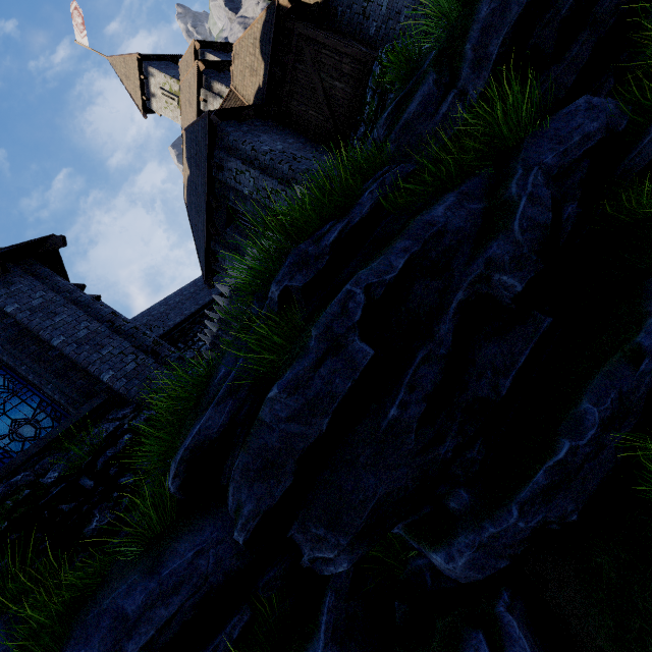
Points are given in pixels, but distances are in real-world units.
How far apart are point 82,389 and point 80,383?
0.16m

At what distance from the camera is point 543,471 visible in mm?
2988

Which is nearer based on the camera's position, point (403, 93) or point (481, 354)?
point (481, 354)

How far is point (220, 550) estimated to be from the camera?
363 centimetres

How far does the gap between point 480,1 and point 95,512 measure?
9214 mm

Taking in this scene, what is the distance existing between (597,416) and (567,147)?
293 cm

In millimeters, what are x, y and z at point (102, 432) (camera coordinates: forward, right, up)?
(6262, -4295, -2045)

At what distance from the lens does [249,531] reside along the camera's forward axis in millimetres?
3264

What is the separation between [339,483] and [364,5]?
16216 mm

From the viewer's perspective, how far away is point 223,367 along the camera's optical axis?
4.11 metres

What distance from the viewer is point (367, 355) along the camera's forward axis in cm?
287

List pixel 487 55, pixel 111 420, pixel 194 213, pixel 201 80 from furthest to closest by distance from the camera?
pixel 201 80
pixel 194 213
pixel 111 420
pixel 487 55

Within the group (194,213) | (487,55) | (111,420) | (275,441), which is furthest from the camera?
(194,213)

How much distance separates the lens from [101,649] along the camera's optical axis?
10.8 ft

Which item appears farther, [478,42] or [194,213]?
[194,213]

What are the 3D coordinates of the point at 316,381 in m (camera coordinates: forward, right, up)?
(2.92, -0.09, -0.50)

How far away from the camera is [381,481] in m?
3.21

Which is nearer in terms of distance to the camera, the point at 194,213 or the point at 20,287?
the point at 20,287

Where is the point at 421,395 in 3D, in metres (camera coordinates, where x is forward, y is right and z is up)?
(3.13, 0.92, -0.67)

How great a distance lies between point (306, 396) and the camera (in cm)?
291

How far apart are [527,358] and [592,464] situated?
3.58 ft

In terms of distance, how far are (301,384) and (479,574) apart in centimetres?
250

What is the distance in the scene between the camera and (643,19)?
400 centimetres
